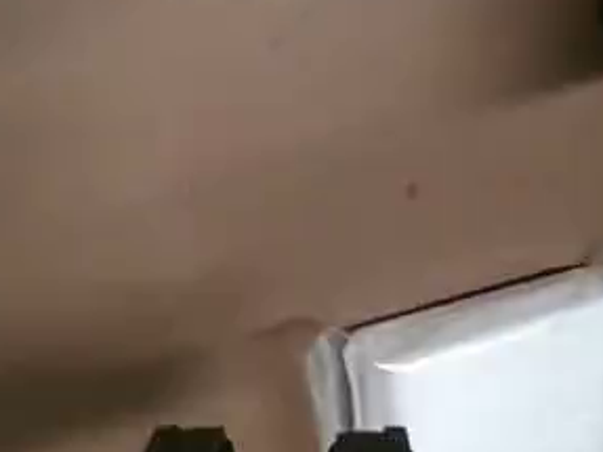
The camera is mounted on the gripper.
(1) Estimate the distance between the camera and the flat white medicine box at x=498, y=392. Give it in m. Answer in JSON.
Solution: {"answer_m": 0.248}
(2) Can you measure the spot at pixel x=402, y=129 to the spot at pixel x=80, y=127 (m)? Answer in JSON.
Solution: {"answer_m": 0.088}
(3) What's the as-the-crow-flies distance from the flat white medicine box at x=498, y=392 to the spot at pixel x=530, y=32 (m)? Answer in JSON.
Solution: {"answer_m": 0.109}
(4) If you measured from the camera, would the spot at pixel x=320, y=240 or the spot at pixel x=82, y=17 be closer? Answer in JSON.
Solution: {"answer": "spot at pixel x=82, y=17"}
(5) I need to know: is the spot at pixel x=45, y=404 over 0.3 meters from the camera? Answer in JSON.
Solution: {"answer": false}
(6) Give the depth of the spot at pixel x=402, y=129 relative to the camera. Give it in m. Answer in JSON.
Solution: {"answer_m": 0.229}
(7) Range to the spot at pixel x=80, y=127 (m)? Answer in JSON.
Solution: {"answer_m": 0.194}
